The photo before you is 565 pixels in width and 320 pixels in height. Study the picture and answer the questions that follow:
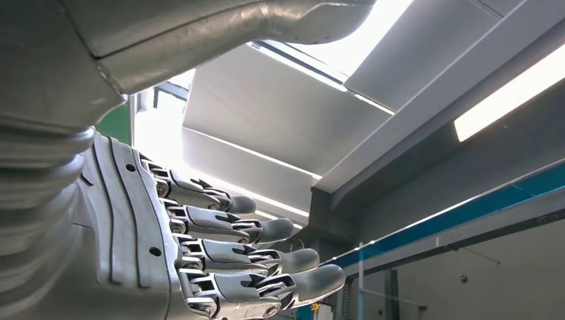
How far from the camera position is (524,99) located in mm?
1577

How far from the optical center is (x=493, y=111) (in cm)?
171.5
